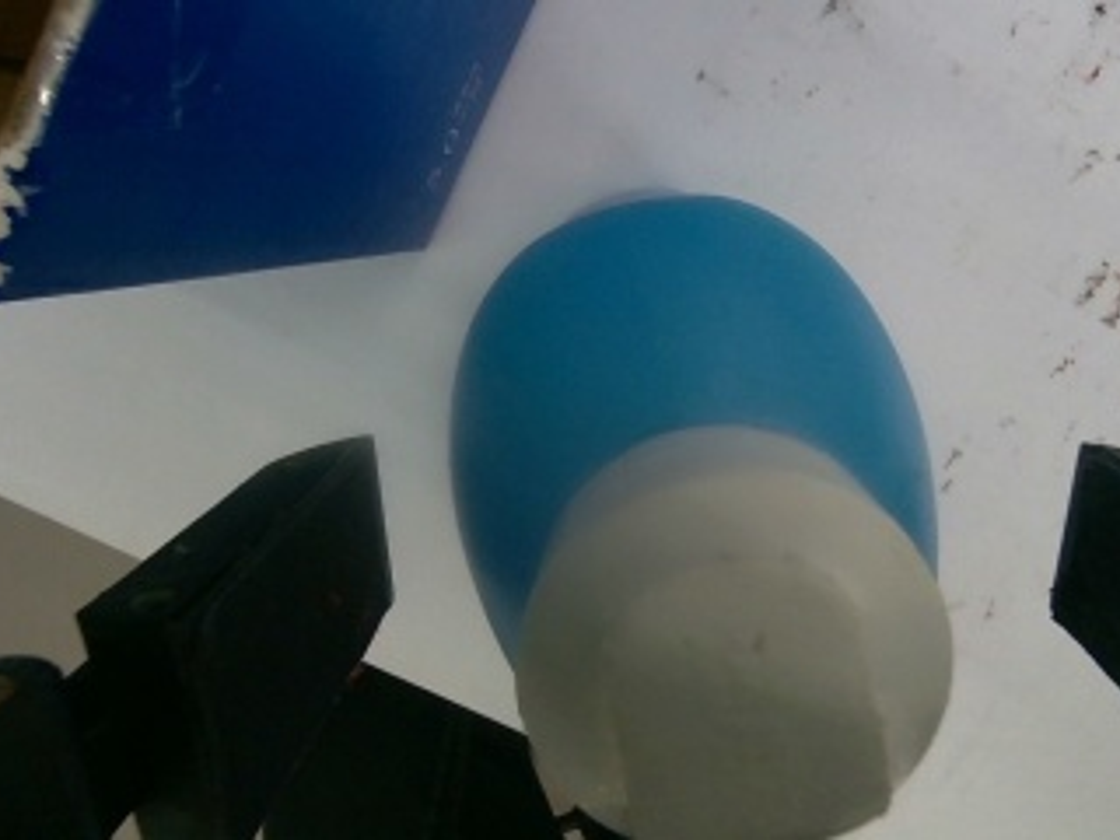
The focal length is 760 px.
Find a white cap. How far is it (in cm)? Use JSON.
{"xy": [733, 663], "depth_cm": 4.6}
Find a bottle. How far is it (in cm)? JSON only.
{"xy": [691, 481], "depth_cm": 5.4}
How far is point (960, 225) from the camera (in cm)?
23.3
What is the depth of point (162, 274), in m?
0.098
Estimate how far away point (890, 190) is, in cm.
23.0
